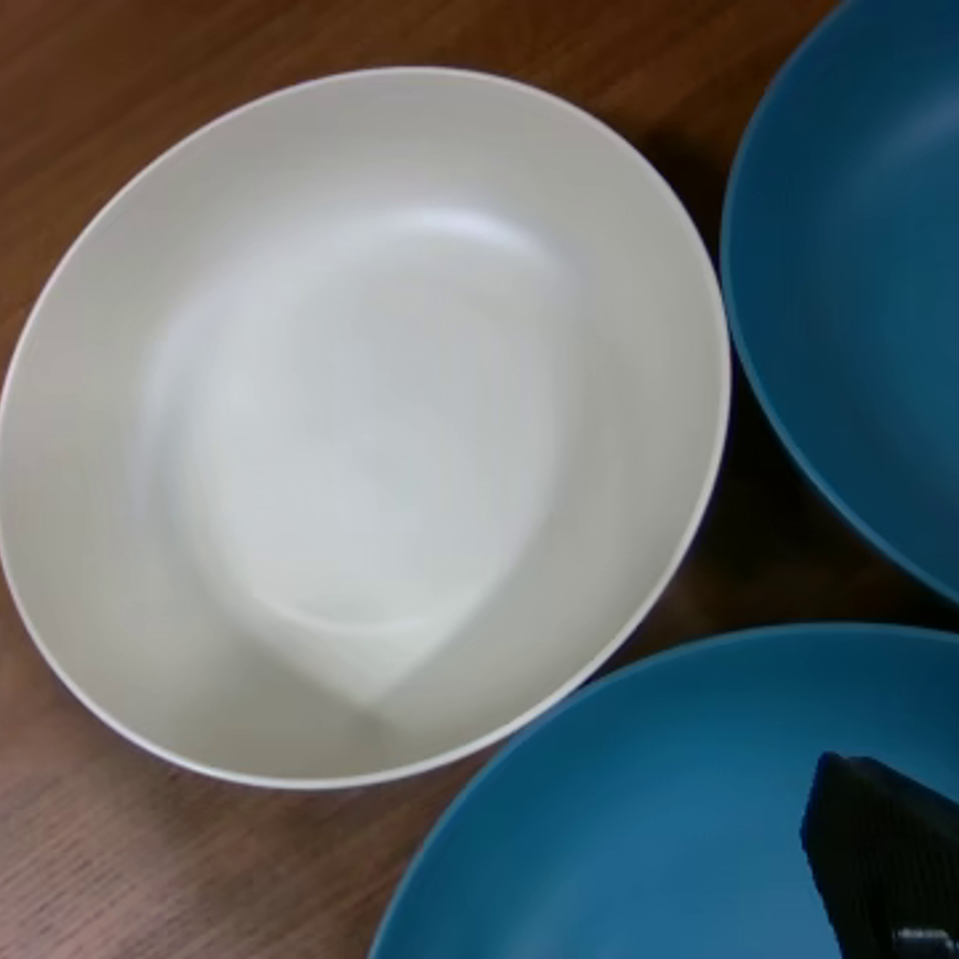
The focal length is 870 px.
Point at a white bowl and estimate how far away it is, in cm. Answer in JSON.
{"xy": [366, 390], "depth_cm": 27.7}
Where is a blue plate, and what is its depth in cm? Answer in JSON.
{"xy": [616, 848], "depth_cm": 20.6}
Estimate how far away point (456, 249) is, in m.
0.28
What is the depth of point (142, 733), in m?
0.21
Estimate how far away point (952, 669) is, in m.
0.17
